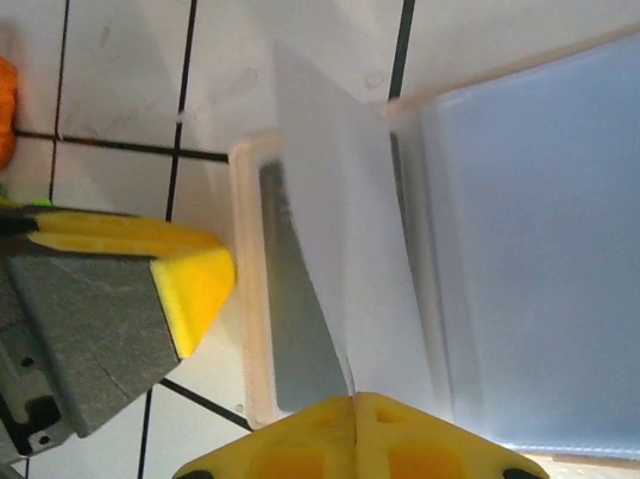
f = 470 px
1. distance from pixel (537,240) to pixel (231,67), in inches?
Approximately 5.2 in.
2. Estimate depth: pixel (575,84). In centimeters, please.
11.7 cm, roughly.
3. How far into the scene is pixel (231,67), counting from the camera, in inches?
Pixel (231,67) sits about 7.3 in away.
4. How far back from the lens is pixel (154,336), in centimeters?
14.3 cm from the camera.
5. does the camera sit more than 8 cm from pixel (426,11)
Yes
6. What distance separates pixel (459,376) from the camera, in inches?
5.1 in, roughly.
